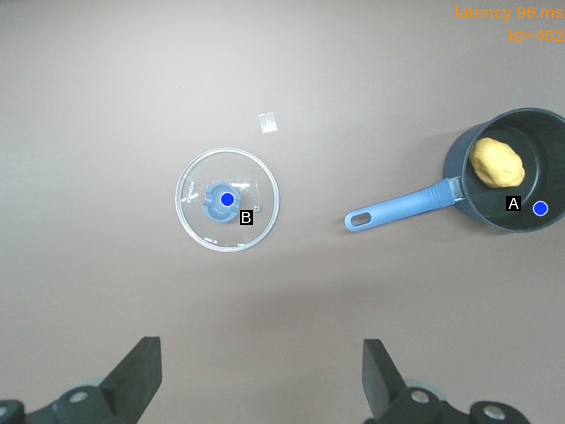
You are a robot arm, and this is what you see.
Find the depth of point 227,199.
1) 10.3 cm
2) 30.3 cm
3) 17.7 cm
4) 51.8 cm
4
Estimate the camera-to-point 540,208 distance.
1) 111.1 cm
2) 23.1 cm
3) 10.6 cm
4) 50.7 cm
4
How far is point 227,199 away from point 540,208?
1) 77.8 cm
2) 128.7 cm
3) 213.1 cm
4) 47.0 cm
4
